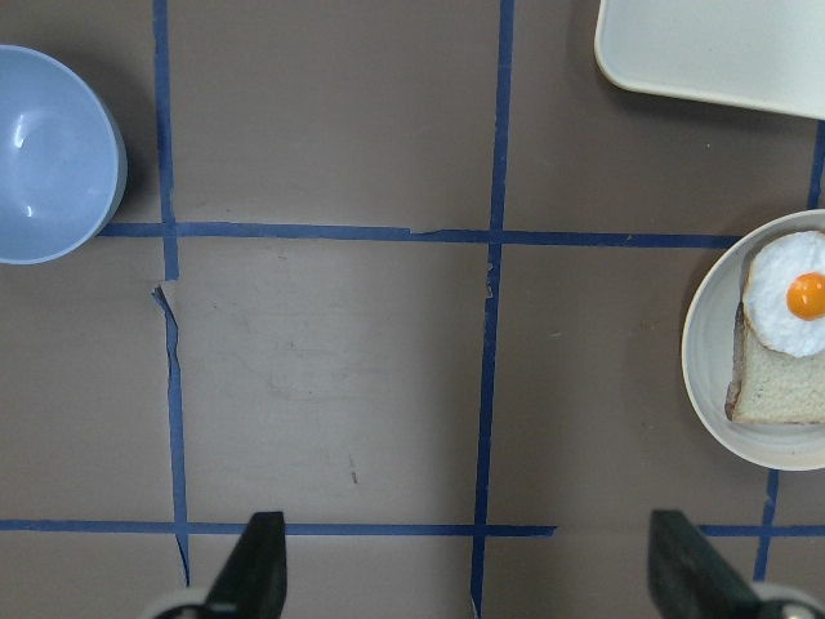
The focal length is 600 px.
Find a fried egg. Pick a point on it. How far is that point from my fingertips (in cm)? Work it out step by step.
Where the fingertips would meet: at (462, 526), depth ~ 16.0 cm
Fried egg: at (783, 297), depth ~ 43.4 cm
Ahead = object depth - fingertip depth = 43.4 - 16.0 = 27.4 cm
Right of the fingertips ~ 25.5 cm
Down from the fingertips ~ -6.8 cm
Total distance = sqrt(ahead**2 + right**2 + down**2) = sqrt(27.4**2 + 25.5**2 + (-6.8)**2) = 38.0 cm
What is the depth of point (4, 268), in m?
0.44
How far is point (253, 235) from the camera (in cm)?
44.1
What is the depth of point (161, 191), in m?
0.43
